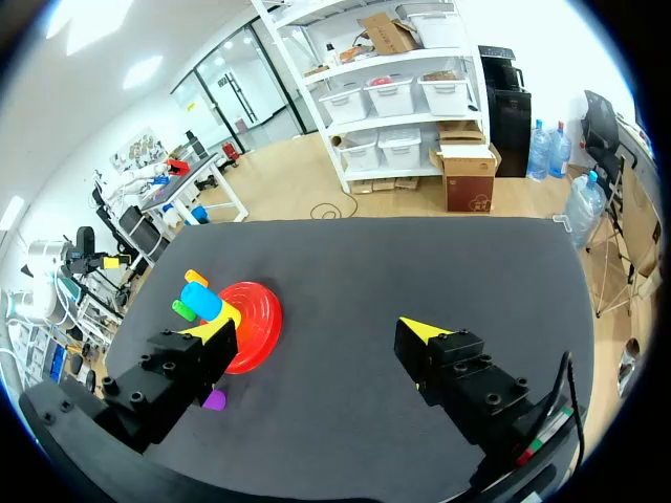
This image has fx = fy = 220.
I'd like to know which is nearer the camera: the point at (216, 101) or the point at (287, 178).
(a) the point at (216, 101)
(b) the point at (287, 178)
b
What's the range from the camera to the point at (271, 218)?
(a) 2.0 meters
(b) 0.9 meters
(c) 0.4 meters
a
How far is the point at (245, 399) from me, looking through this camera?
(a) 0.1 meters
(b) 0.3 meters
b
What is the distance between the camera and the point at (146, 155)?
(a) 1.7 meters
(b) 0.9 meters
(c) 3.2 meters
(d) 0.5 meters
c
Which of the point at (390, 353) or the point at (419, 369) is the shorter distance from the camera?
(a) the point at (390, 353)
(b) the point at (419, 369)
b
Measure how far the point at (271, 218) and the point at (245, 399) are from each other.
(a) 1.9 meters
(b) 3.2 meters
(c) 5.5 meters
a
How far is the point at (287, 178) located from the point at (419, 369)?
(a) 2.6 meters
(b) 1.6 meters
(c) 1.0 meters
a
